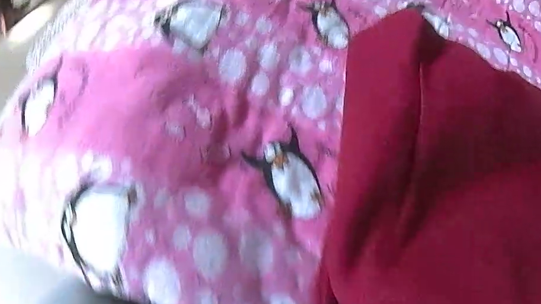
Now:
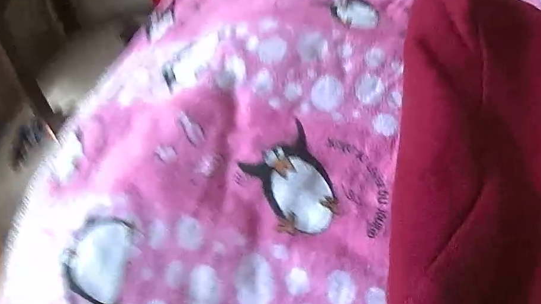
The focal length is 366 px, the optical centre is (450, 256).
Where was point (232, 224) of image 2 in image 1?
[291, 29]
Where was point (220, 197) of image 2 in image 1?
[285, 14]
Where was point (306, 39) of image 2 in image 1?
out of view
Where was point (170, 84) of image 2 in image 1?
out of view
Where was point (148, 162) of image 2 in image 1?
out of view
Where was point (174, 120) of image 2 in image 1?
out of view
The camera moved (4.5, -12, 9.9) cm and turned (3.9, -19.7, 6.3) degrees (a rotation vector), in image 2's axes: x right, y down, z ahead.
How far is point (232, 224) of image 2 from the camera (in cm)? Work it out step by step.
In image 1: (291, 29)
Lens distortion: too large to triangulate
Depth by eye: about 14.0 cm
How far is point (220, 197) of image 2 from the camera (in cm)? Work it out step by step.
In image 1: (285, 14)
Lens distortion: too large to triangulate
Depth by eye: about 14.1 cm
